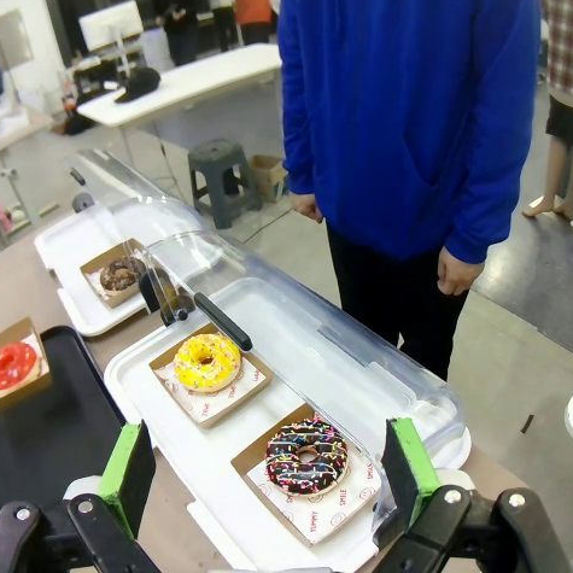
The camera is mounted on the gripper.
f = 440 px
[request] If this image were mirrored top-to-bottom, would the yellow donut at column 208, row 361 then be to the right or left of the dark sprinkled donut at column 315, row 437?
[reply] Left
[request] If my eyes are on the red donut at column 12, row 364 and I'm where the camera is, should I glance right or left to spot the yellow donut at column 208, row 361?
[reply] Right
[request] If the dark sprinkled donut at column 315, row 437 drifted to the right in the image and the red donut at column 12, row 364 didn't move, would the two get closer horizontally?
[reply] No
